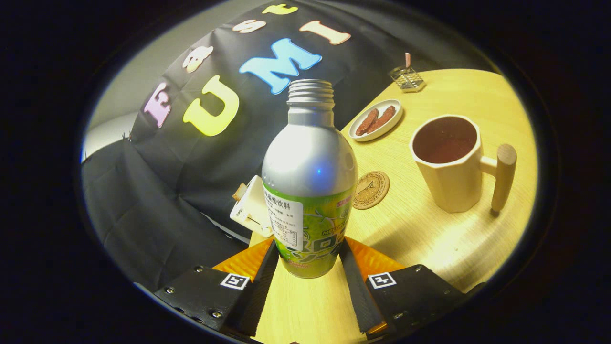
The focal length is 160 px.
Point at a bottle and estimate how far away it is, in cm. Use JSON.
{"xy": [308, 171], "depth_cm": 7.7}
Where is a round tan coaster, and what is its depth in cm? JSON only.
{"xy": [374, 182], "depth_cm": 30.2}
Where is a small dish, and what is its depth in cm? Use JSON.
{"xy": [383, 105], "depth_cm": 47.3}
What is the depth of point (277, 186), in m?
0.082
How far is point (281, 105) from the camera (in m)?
0.636
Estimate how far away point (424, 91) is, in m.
0.341
